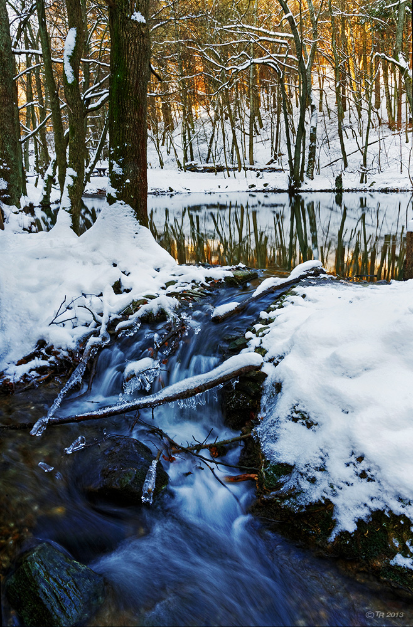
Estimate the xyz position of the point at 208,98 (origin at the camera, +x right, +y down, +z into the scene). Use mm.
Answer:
(140, -19147, 34156)

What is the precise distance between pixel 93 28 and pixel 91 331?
1193 cm

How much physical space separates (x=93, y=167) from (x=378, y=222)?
10140 mm

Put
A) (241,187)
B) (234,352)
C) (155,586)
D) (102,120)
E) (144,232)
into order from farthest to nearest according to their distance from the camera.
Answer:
(241,187), (102,120), (144,232), (234,352), (155,586)

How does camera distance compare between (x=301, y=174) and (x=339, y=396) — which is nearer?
(x=339, y=396)

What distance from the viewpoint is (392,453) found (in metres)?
2.28

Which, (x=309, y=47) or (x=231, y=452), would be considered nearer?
(x=231, y=452)

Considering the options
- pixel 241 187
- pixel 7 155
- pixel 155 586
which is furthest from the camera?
pixel 241 187

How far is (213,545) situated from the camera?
9.01 ft

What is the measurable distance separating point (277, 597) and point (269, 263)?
21.9ft

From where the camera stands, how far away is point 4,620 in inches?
79.5

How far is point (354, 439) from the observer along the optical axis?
2469 millimetres

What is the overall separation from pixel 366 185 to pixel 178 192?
14.2 metres

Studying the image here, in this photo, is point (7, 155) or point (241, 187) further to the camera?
point (241, 187)

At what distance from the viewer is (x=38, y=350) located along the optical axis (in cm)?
464

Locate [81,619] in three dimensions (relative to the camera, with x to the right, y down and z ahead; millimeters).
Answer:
(-673, 1657, 2072)

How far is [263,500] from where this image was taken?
2793 mm

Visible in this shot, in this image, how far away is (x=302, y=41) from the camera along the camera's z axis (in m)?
19.5

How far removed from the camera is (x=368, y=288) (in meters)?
4.69

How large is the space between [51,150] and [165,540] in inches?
2040

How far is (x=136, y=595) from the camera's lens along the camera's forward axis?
7.52 feet

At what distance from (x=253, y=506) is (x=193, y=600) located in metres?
0.79

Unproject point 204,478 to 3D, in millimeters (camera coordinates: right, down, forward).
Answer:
(-13, 1385, 3223)
